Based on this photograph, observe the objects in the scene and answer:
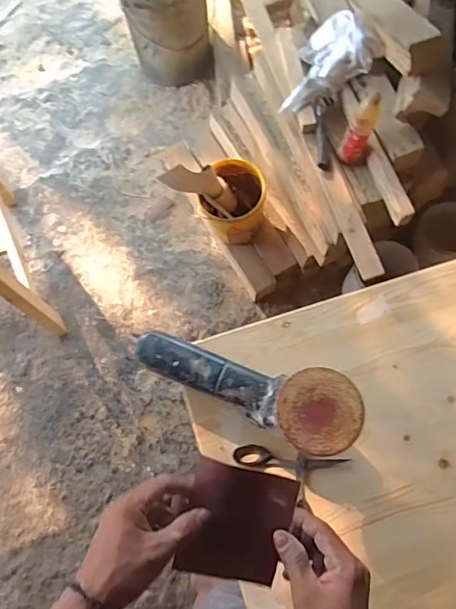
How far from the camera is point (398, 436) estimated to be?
0.630 meters

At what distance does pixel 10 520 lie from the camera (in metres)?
1.300

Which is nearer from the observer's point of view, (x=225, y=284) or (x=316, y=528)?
(x=316, y=528)

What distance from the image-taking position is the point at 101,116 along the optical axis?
176.7 centimetres

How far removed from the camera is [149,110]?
1.775 m

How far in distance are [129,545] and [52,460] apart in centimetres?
106.2

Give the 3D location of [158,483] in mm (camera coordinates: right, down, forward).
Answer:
(-65, 168, 445)

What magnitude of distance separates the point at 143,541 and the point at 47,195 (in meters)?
1.465

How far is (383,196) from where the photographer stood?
1144mm

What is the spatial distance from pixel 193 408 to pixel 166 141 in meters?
1.345

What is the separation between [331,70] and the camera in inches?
47.11

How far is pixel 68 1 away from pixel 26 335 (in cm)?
152.6

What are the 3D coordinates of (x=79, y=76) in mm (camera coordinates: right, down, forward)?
(-566, -870, 1861)

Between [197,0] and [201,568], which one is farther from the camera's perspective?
[197,0]

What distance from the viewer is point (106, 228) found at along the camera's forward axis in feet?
5.241

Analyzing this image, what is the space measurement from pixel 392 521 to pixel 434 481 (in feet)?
0.255

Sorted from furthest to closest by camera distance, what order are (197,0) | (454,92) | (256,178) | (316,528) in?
(197,0) > (256,178) > (454,92) > (316,528)

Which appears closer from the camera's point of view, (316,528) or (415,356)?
(316,528)

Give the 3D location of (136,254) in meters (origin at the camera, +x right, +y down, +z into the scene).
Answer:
(-0.296, -0.161, 1.561)

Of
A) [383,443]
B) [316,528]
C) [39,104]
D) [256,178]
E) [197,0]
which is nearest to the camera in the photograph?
[316,528]

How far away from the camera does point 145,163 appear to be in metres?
1.666

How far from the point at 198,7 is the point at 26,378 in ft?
4.225

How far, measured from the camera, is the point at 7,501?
4.302 feet
